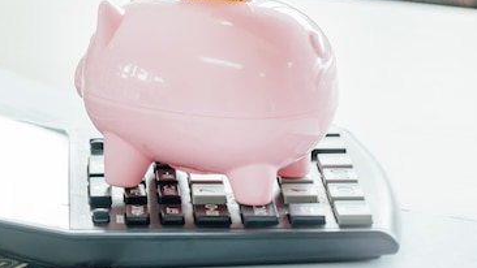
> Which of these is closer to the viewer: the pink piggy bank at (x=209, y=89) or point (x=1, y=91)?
pink piggy bank at (x=209, y=89)
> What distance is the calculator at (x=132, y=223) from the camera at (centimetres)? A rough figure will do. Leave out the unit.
71
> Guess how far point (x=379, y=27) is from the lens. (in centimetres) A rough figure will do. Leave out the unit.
103
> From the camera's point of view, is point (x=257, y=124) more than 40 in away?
no
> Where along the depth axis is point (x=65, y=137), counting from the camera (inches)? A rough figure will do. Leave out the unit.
31
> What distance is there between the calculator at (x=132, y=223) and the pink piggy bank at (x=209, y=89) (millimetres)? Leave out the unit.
64
